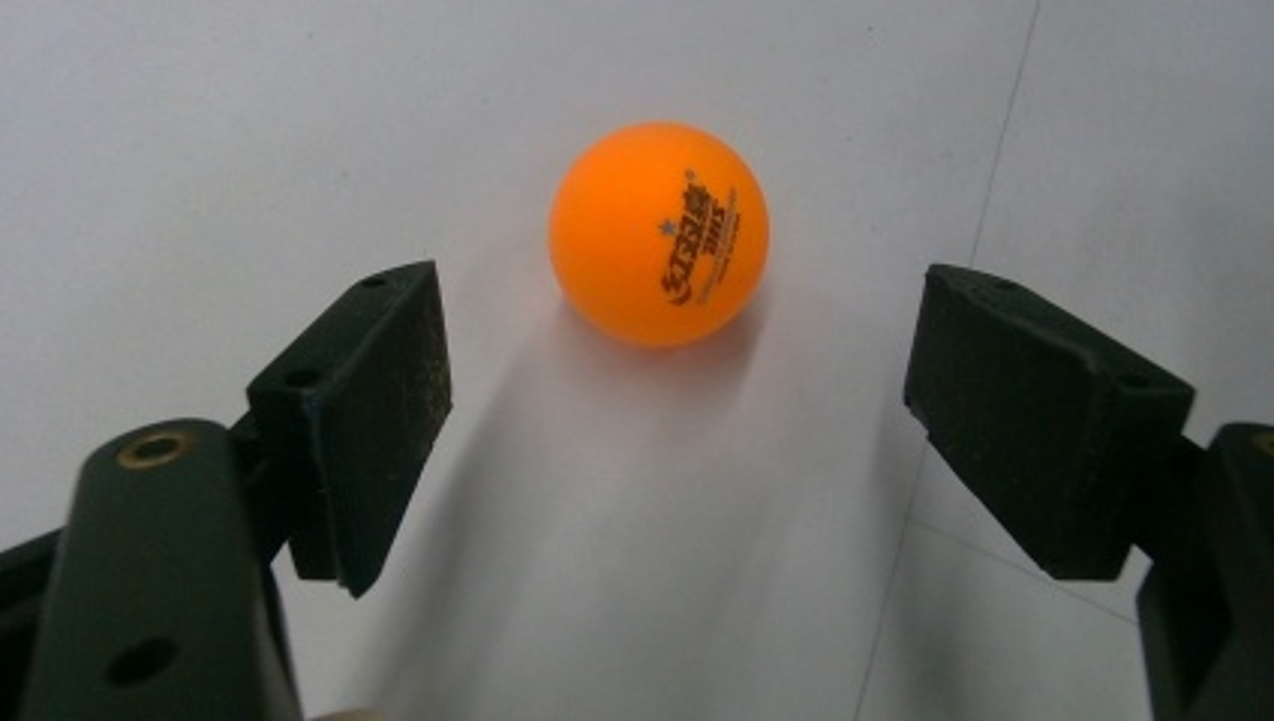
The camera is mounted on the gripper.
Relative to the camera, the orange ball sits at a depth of four inches.
